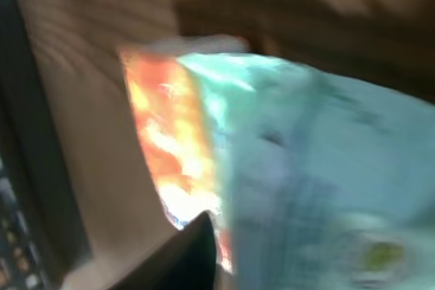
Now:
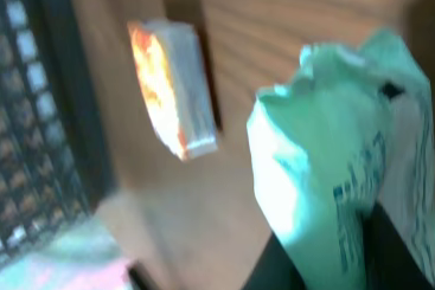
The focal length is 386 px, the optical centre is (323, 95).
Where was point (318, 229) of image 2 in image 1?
moved
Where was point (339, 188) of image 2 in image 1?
moved
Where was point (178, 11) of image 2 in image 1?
[204, 20]
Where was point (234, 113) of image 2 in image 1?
hidden
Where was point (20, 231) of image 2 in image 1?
out of view
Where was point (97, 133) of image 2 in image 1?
[62, 187]
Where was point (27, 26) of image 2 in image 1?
out of view
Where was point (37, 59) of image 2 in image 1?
out of view
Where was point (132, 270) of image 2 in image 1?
out of view
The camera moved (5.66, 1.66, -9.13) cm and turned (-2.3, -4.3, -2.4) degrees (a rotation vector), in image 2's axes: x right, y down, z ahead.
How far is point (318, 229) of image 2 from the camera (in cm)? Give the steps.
Same point in image 1: it moved, so can't triangulate
Estimated depth ≈ 6.5 cm
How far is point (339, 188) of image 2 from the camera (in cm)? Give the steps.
Same point in image 1: it moved, so can't triangulate
Estimated depth ≈ 6.7 cm
